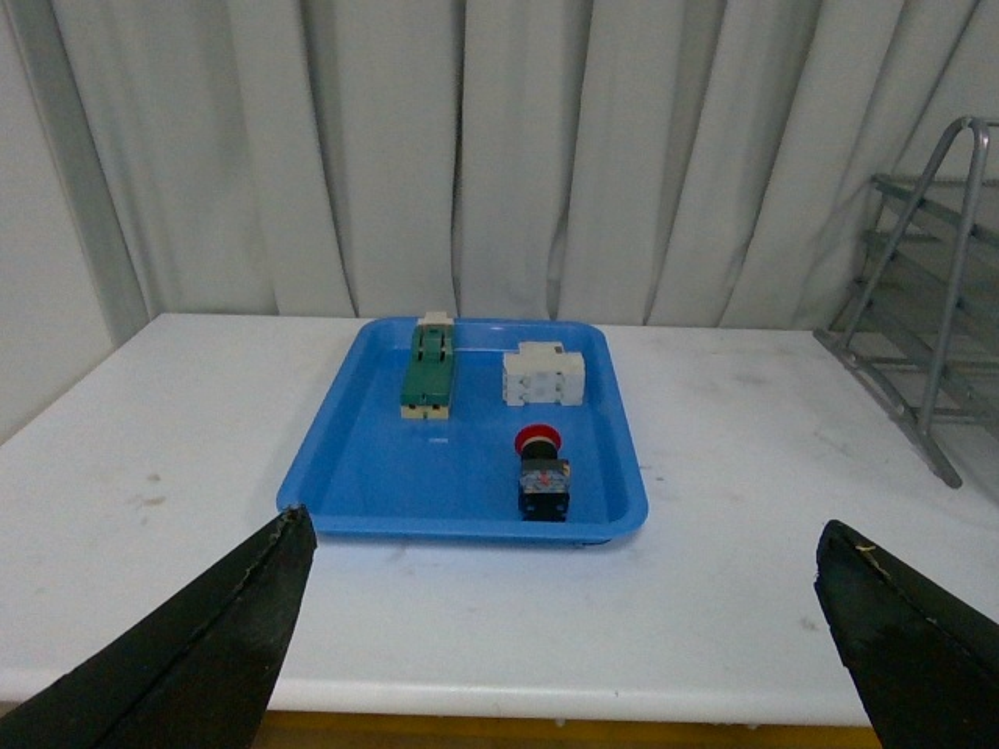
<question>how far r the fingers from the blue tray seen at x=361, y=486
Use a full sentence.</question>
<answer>Distance from the claw tips to the blue tray seen at x=361, y=486 is estimated at 41.9 cm.</answer>
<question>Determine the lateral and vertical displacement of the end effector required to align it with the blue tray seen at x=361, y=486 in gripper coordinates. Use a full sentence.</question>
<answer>To line the gripper up with the blue tray seen at x=361, y=486 in its own frame, it should move 11.9 cm to the left and 25.1 cm down.</answer>
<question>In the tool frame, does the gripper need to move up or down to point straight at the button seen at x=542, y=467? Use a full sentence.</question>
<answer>To aim directly at the button seen at x=542, y=467, the end effector must shift, in its own frame, down.</answer>
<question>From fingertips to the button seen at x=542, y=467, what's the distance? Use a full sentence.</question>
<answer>The button seen at x=542, y=467 is located 36.6 cm from the end effector's fingertips.</answer>
